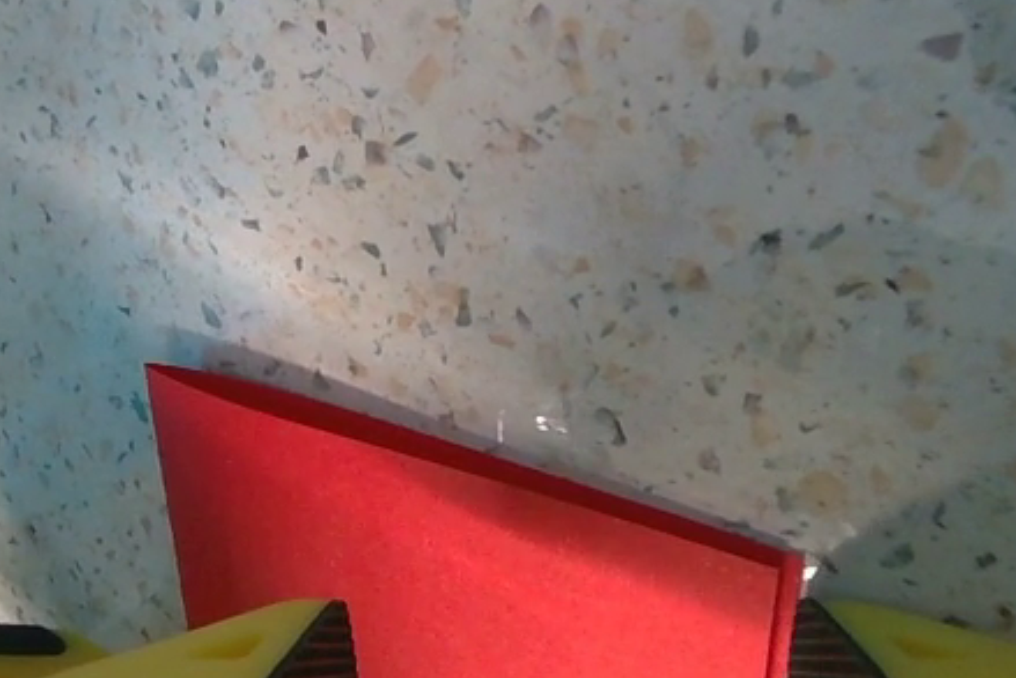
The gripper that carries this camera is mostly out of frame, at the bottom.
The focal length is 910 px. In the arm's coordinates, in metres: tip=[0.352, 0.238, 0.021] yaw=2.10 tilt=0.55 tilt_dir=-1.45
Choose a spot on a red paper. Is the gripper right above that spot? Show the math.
Red paper: at (572, 646)
Where the gripper would land: (611, 603)
Offset right in the image: about -0.004 m
Offset up in the image: about -0.007 m
Image right, in the arm's axes = (cos(yaw), sin(yaw)) = (cos(2.10), sin(2.10)) = (-0.505, 0.863)
Image up, in the arm's axes = (-sin(yaw), cos(yaw)) = (-0.863, -0.505)
Move = offset right * image right + offset up * image up = -0.004 * (-0.505, 0.863) + (-0.007) * (-0.863, -0.505) = (0.008, 0.000) m
Target = tip + move = (0.352, 0.238) + (0.008, 0.000) = (0.360, 0.238) m
Distance to move = sqrt(0.008^2 + 0.000^2) = 0.008 m
Lined up (within 0.02 m)? 0.008 < 0.02, so yes
